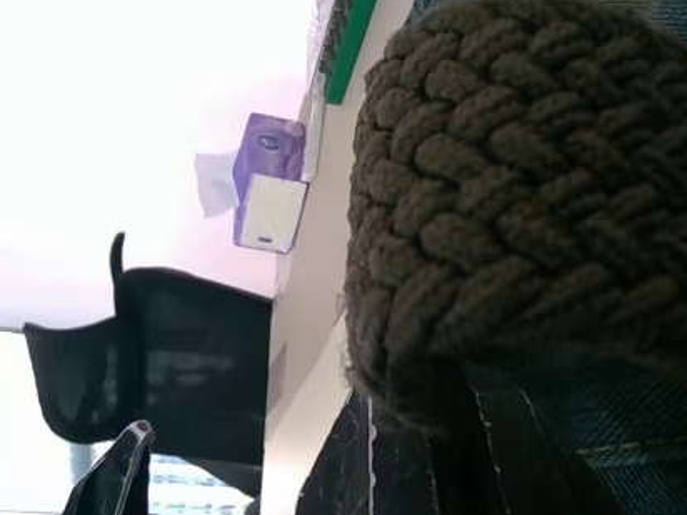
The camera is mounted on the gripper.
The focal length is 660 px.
[request] how far apart pixel column 406, row 247 and pixel column 512, row 495
Use cm. Answer in JSON.
[reply] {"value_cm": 2.6}
[request] hey which is further back, pixel column 509, row 472 or pixel column 225, row 345
Answer in JSON.
[reply] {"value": "pixel column 225, row 345"}
[request] Where along the depth axis is pixel column 114, row 357, counting from the camera in cm? Answer in JSON.
[reply] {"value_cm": 102.7}
[request] How much distance separates the camera from pixel column 406, row 247 in cm? Answer in JSON.
[reply] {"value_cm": 6.3}
[request] What is the direct line distance between pixel column 514, row 204 and pixel column 114, row 357 in cm? Answer in JSON.
[reply] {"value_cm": 104.7}
[request] How far back from the lens is pixel column 589, row 395 in cm? Answer in JSON.
[reply] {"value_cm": 11.1}
[request] Find the distance between pixel column 512, row 495 and the camera. Use cm. Answer in JSON.
[reply] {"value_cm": 6.1}
[request] Quick one: depth of pixel column 514, row 204 in cm? Answer in JSON.
[reply] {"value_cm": 6.0}
